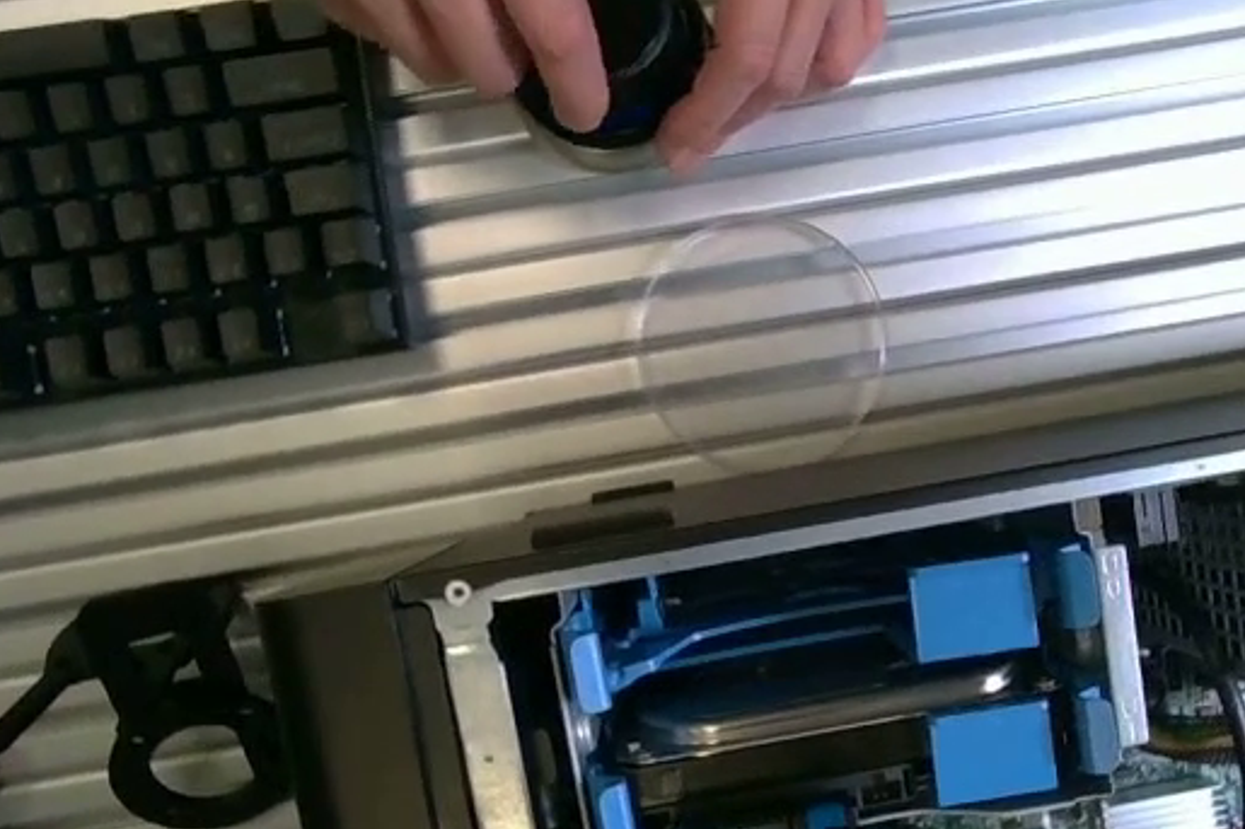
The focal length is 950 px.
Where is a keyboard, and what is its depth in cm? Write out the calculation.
Pixel: (163, 201)
Endpoints: (130, 21), (176, 383)
Span in pixels = sqrt((176 - 130)^2 + (383 - 21)^2) = 365 px
Actual span: about 11.9 cm
Distance from the camera = focal length * actual span / span in pixels = 950 * 11.9 / 365 = 31.0 cm
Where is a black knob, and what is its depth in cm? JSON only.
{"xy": [651, 22], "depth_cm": 29.6}
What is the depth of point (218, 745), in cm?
35.5
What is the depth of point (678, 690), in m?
0.230
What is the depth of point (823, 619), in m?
0.228
